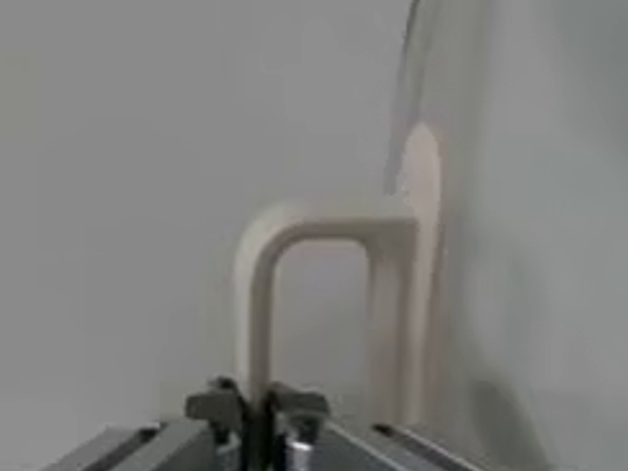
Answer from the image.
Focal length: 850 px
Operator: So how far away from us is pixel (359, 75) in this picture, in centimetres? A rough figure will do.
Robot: 58cm.
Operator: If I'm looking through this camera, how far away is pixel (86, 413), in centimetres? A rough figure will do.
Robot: 63cm.
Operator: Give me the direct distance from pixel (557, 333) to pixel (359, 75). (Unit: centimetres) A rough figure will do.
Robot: 22cm.
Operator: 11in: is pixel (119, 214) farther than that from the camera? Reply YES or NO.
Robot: YES.
